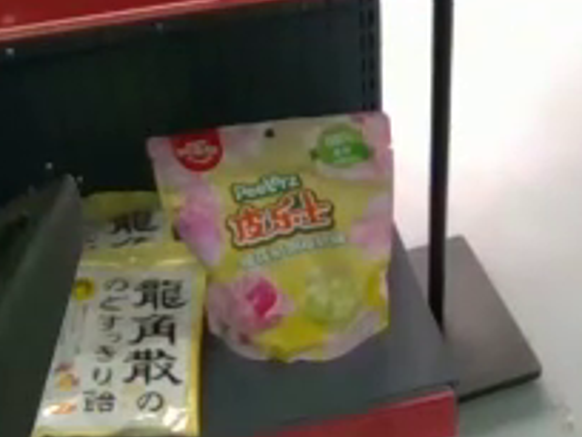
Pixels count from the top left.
the spot at pixel (412,89) depth (from camera) ... 1.9 m.
the spot at pixel (209,415) or the spot at pixel (175,124) farther away ... The spot at pixel (175,124).
the spot at pixel (475,224) z-depth ... 1.7 m.
estimated depth of the spot at pixel (500,389) ... 1.4 m.
the spot at pixel (489,72) range from camera ... 1.9 m.
the spot at pixel (258,141) distance to camera ... 0.7 m.
